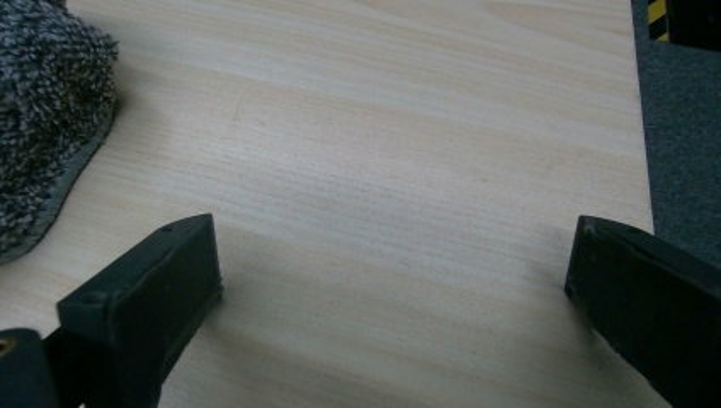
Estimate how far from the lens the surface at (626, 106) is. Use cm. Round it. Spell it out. fourteen centimetres
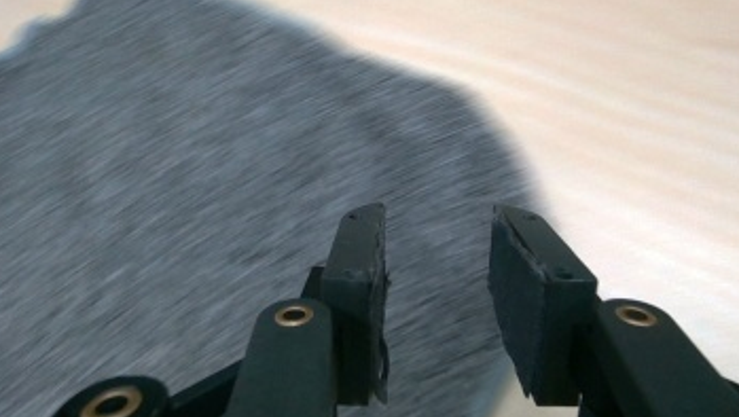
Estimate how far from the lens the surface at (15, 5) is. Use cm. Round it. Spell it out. twenty-eight centimetres
